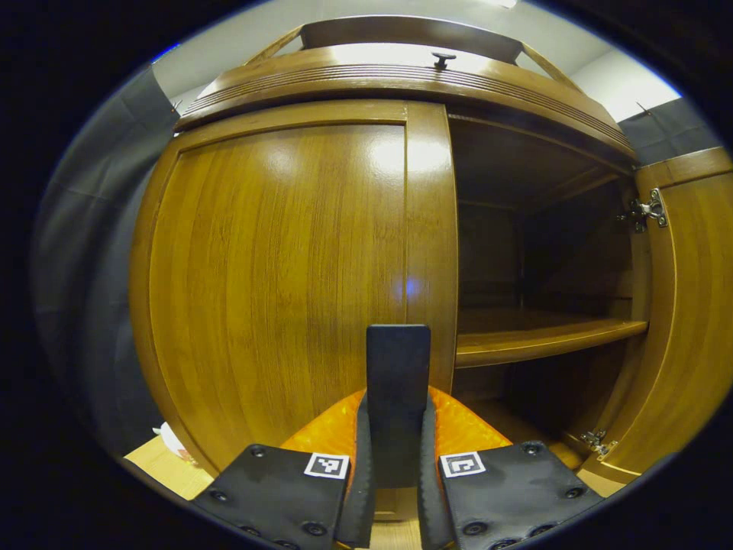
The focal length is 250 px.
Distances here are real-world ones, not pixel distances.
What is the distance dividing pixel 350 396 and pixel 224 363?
0.345 feet

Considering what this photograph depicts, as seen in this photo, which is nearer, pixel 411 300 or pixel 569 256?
pixel 411 300

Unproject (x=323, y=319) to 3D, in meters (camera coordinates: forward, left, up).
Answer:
(0.155, 0.028, -0.033)

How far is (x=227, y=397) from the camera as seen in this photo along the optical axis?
0.154 m

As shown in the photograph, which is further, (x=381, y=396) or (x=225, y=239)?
(x=225, y=239)

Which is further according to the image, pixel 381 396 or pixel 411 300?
pixel 411 300

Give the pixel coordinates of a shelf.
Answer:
[542,341]

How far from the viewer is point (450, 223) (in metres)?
0.154

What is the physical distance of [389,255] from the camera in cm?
15.5

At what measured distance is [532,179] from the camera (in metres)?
0.277

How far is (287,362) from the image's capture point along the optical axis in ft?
0.506

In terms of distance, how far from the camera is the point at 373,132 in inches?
6.20

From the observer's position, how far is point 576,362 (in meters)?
0.272

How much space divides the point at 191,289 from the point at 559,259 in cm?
54.1

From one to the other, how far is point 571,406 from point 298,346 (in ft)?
1.495

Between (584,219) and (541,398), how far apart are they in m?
0.404

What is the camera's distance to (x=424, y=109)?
0.155 meters

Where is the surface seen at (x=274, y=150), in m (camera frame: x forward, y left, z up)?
(0.159, 0.074, 0.110)
